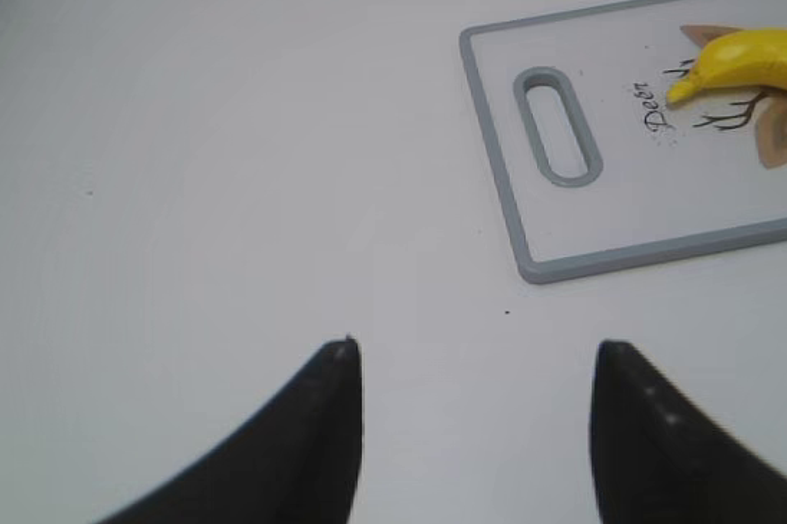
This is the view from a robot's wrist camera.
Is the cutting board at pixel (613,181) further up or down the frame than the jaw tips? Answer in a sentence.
The cutting board at pixel (613,181) is further up in the frame.
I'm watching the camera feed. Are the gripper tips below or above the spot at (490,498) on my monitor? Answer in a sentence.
The gripper tips appear above the spot at (490,498) in the image.
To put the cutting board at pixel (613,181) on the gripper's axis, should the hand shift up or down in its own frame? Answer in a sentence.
Go down.
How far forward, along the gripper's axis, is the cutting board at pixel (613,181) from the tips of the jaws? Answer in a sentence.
That'd be 30.4 cm.
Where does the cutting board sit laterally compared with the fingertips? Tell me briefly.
Estimate: 8.7 cm to the right.
